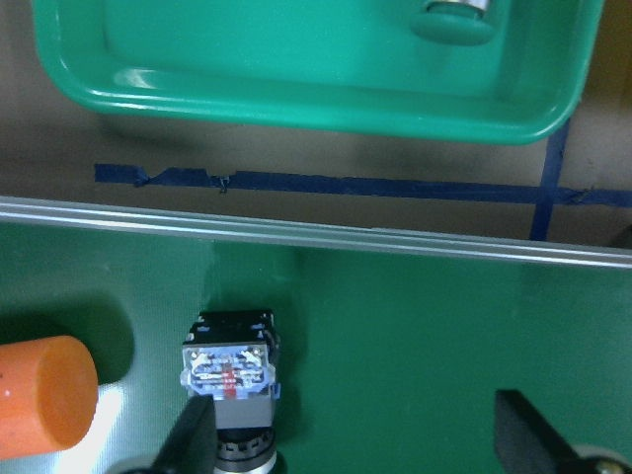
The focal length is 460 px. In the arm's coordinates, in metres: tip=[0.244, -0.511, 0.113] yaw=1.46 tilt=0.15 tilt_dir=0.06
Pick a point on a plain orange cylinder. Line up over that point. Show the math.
Plain orange cylinder: pixel (49, 384)
Spot straight below the gripper: (341, 338)
Gap right in the image ≈ -0.117 m
Gap up in the image ≈ -0.003 m
Image right, in the arm's axes = (cos(yaw), sin(yaw)) = (cos(1.46), sin(1.46)) = (0.111, 0.994)
Image up, in the arm's axes = (-sin(yaw), cos(yaw)) = (-0.994, 0.111)
Move = gap right × image right + gap up × image up = -0.117 × (0.111, 0.994) + (-0.003) × (-0.994, 0.111) = (-0.010, -0.117) m
Target = tip + move = (0.244, -0.511) + (-0.010, -0.117) = (0.234, -0.628) m
Length of the move = √((-0.010)² + (-0.117)²) = 0.117 m
Lined up to begin with (within 0.02 m)? 0.117 ≥ 0.02, so no
